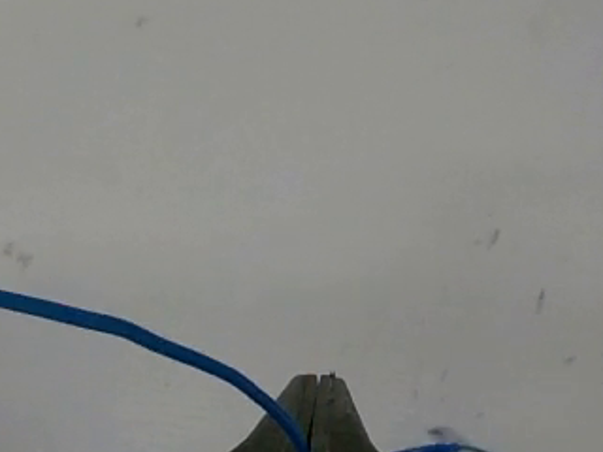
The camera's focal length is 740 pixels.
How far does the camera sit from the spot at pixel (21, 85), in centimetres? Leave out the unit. 49.4
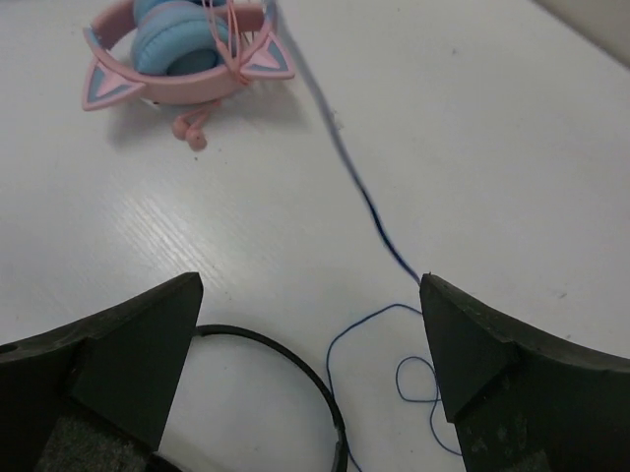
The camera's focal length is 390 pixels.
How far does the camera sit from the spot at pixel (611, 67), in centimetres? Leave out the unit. 44.2
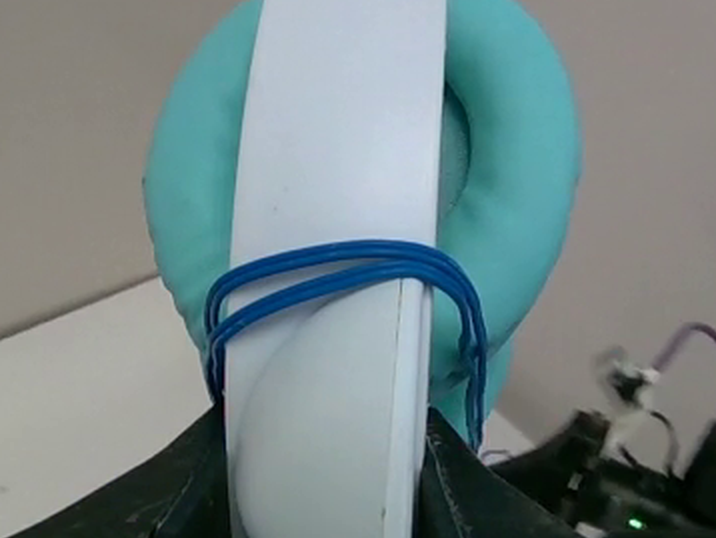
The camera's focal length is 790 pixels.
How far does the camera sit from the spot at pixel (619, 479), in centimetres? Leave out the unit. 58.5
